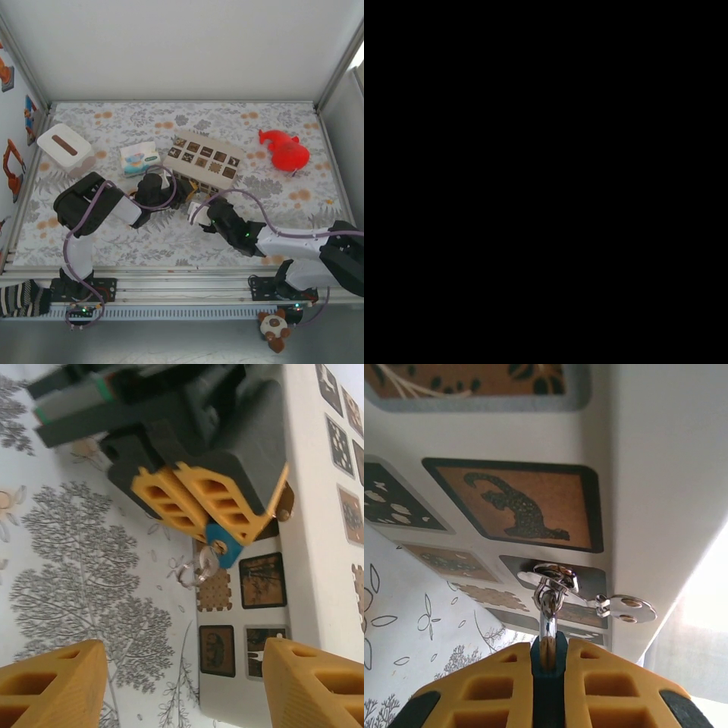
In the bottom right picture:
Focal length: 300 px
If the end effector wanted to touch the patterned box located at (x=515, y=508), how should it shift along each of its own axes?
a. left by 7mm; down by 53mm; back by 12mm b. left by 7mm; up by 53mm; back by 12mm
b
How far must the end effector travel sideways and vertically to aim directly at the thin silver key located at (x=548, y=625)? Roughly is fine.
left by 0mm; up by 17mm
